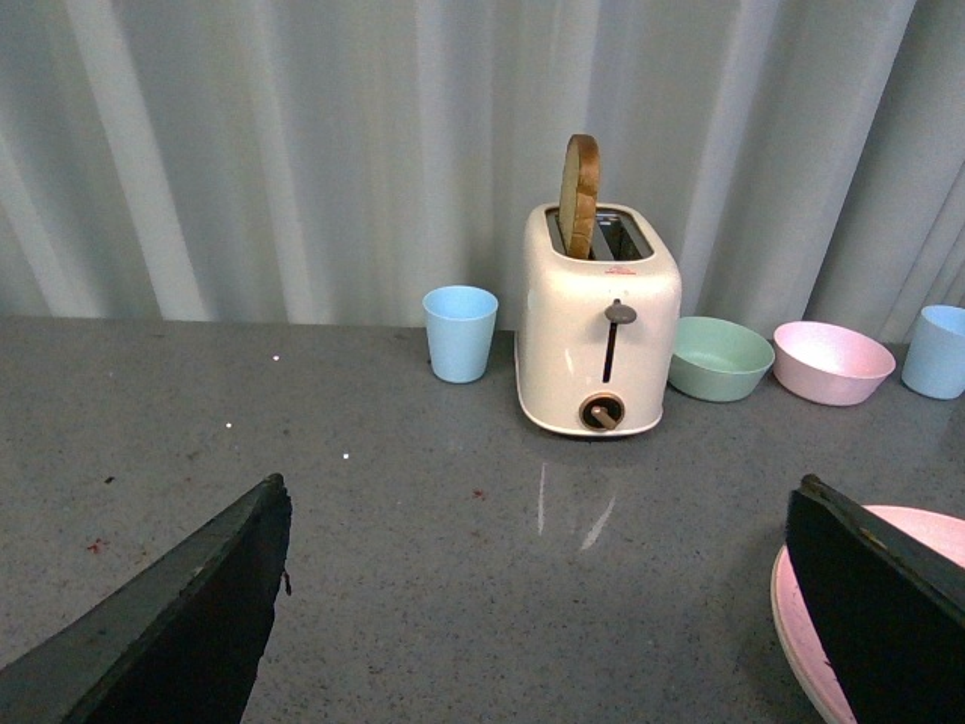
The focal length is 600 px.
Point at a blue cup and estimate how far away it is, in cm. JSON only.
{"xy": [460, 355], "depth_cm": 61.3}
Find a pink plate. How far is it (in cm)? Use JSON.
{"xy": [940, 531], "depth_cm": 42.7}
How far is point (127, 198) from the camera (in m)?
0.658
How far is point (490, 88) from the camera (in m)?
0.628
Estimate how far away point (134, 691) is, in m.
0.061
